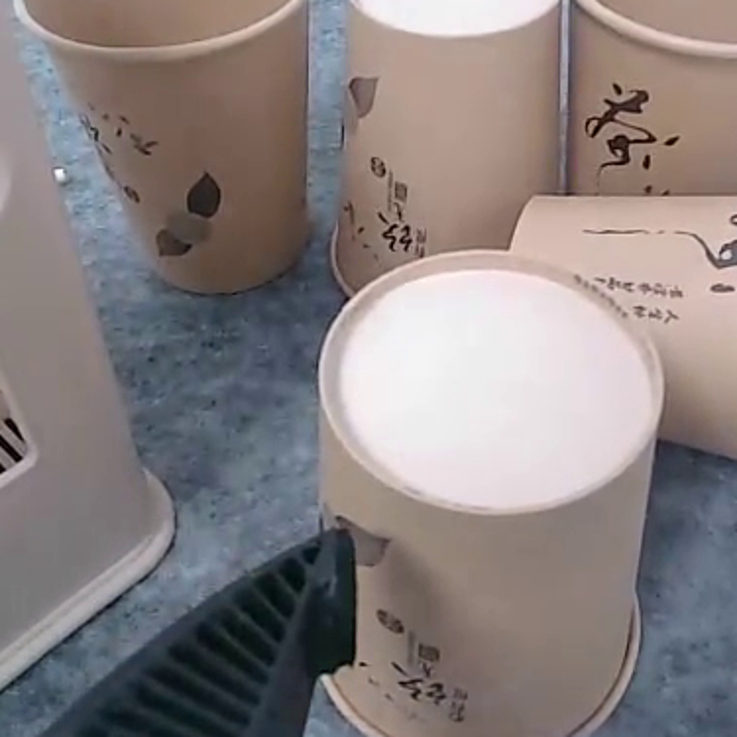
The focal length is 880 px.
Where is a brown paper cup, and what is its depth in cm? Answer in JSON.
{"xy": [171, 18], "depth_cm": 25.4}
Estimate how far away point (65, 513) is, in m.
0.181
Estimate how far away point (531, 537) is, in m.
0.132
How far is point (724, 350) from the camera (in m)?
0.193
